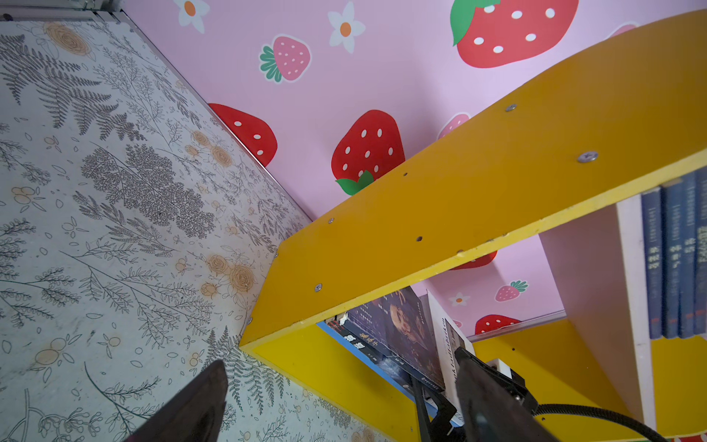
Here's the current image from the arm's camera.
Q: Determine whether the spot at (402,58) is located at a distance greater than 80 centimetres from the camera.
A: No.
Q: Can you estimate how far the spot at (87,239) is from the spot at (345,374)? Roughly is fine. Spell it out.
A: Forty-two centimetres.
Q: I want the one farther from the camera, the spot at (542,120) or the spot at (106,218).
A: The spot at (106,218).
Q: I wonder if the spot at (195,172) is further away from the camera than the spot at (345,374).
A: No.
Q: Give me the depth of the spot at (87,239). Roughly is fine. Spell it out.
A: Twenty-five centimetres.
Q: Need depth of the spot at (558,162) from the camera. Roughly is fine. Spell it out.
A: Nineteen centimetres.
